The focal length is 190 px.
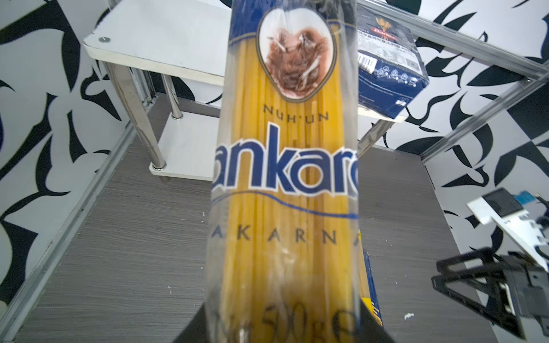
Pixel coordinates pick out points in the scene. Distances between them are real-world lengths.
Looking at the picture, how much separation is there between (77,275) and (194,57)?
0.46 meters

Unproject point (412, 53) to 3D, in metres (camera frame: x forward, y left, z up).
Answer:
(0.328, -0.227, 0.180)

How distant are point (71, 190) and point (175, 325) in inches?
15.29

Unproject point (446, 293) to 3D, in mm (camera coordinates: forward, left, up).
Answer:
(242, -210, -152)

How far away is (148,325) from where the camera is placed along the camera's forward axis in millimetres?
372

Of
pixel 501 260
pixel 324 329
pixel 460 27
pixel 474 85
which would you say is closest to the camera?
pixel 324 329

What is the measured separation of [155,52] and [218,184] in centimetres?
28.7

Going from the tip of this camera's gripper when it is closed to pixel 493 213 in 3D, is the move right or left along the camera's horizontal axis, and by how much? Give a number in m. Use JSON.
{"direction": "right", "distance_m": 0.275}

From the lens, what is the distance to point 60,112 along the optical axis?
1.342 feet

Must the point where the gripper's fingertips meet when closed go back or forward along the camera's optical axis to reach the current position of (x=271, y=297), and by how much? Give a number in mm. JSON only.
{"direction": "back", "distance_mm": 38}

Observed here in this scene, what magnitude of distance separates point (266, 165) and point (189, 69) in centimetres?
26.1

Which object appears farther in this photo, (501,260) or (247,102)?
(501,260)

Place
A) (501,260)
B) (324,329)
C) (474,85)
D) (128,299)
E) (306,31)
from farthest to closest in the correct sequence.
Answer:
(474,85) > (128,299) > (501,260) > (306,31) > (324,329)

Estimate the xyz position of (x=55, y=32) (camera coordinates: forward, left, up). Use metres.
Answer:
(0.367, 0.430, 0.237)

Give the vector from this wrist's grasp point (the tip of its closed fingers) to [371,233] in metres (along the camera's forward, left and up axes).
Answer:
(0.520, -0.294, -0.153)

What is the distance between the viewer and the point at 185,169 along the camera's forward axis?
1.573 feet

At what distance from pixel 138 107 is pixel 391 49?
428 millimetres

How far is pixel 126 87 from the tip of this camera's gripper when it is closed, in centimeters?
33.8

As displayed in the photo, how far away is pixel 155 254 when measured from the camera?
0.43 metres

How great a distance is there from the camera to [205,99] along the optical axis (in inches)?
27.53

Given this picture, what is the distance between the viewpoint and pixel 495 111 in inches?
26.98

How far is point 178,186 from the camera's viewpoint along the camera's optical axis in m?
0.53

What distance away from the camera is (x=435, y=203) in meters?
0.76

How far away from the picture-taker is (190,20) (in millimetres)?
332

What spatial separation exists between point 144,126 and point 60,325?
36.3 cm

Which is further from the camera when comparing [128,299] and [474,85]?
[474,85]

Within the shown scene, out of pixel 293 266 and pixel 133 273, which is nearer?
pixel 293 266
